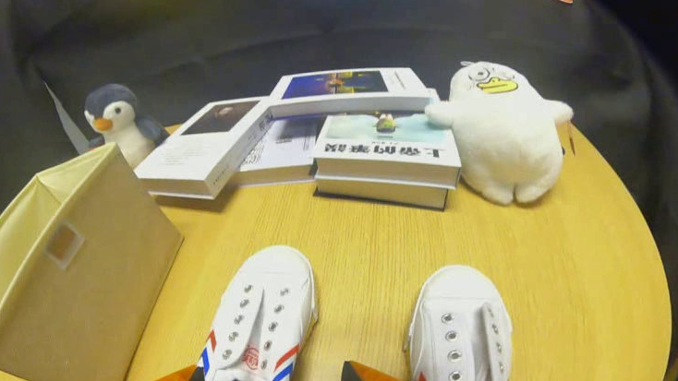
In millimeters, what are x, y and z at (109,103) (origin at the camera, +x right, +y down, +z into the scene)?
(-354, -190, 377)

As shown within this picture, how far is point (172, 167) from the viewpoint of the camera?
1.248 feet

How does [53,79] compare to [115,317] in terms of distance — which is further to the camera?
[53,79]

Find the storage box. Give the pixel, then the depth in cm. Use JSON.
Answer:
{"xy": [68, 285], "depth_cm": 16.2}

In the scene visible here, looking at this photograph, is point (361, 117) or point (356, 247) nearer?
point (356, 247)

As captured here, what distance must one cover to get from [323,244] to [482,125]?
0.794 feet

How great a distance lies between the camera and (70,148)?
31.70 inches

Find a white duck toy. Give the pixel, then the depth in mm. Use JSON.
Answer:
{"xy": [503, 131], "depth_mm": 299}

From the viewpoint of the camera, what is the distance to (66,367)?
0.13 m

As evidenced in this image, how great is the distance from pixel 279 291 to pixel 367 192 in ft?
0.60

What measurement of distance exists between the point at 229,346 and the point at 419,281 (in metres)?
0.19

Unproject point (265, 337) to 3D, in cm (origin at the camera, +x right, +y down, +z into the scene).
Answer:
(-5.1, 12.4, 19.5)

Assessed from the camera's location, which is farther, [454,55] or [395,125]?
[454,55]

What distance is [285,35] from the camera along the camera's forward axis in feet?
2.00

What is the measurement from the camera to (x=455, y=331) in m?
0.19

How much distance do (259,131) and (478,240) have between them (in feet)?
1.20

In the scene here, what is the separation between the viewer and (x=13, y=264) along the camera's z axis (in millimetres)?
203

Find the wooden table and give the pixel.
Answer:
[558,292]

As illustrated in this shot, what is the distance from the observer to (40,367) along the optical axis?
0.337 feet

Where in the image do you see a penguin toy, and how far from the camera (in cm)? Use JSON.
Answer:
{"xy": [120, 123], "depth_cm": 40.7}

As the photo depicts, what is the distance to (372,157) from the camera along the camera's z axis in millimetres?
327
